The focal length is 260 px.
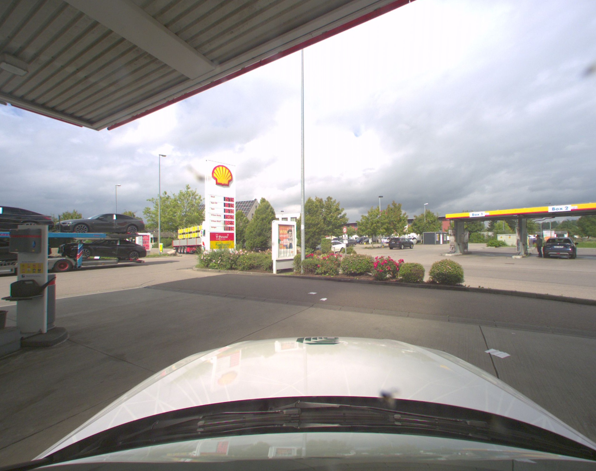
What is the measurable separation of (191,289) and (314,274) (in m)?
5.12

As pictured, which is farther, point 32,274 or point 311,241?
point 311,241

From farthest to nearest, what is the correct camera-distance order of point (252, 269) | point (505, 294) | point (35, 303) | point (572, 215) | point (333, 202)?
point (333, 202)
point (572, 215)
point (252, 269)
point (505, 294)
point (35, 303)

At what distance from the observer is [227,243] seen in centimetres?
1542

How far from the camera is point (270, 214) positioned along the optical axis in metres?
33.7

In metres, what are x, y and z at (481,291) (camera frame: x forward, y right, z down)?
(7.11, 5.33, 1.60)

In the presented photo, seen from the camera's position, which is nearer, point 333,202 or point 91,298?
point 91,298

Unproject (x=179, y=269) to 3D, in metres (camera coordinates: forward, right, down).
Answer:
(17.03, -7.53, 2.16)

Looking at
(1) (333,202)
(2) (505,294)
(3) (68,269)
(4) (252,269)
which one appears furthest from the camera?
(1) (333,202)

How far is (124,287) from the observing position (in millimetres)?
10093

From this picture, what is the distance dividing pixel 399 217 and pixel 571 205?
24.8 metres

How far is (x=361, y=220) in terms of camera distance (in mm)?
38340

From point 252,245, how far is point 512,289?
2941cm

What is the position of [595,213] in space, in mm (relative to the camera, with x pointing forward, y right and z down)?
(18983, 23562, -1750)

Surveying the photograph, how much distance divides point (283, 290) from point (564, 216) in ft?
86.2

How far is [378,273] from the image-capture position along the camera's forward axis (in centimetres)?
926

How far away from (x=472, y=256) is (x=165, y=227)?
81.3 m

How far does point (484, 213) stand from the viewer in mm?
19962

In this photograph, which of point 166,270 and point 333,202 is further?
point 333,202

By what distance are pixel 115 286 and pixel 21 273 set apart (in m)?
6.44

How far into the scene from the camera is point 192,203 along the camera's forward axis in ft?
202

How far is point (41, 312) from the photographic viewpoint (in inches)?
179

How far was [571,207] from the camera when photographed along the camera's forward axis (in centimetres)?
1612
